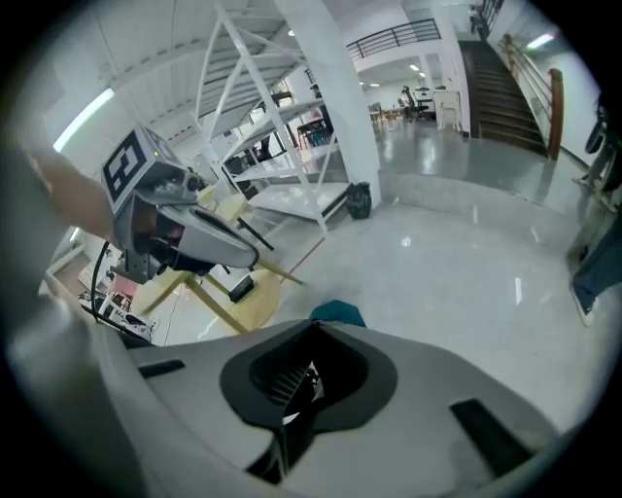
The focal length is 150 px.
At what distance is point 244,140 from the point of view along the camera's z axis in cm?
114.0

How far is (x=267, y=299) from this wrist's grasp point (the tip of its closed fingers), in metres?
0.710

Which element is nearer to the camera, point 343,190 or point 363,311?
point 363,311

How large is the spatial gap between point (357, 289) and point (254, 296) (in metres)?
0.622

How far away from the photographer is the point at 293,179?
2228 millimetres

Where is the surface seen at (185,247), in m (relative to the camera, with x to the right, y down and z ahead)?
(-0.117, 0.003, 0.110)

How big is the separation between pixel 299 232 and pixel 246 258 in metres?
1.423

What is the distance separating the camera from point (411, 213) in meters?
1.130

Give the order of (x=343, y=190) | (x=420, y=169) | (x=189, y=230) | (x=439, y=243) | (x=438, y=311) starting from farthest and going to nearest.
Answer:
1. (x=343, y=190)
2. (x=420, y=169)
3. (x=439, y=243)
4. (x=438, y=311)
5. (x=189, y=230)

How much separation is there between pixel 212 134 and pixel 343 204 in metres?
2.072

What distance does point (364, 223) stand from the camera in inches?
50.33

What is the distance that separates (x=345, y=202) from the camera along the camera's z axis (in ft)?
5.187

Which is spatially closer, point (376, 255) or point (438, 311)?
point (438, 311)

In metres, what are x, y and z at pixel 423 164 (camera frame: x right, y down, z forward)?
(1.023, -0.737, 1.054)

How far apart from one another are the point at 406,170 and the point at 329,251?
3.236 feet

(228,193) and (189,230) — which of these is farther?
(228,193)

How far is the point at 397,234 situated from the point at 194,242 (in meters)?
1.212

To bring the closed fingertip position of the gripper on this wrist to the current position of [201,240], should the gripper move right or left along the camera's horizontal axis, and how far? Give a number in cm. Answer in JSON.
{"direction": "left", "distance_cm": 9.5}

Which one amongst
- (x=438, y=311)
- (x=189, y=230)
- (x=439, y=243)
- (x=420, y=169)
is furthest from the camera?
(x=420, y=169)

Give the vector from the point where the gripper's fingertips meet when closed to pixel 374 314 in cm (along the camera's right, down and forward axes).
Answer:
(35.5, 33.5, 62.4)

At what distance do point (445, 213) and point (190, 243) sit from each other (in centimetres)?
152.4

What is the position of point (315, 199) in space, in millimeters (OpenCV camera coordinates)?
(28, -378, 1195)

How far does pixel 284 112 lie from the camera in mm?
858

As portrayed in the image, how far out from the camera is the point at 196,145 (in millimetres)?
3353

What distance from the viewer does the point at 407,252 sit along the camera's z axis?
2.973 ft

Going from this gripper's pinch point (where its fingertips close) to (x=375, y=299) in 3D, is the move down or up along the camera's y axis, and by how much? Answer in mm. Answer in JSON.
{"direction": "down", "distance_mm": 266}

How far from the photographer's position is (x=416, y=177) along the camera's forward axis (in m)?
0.988
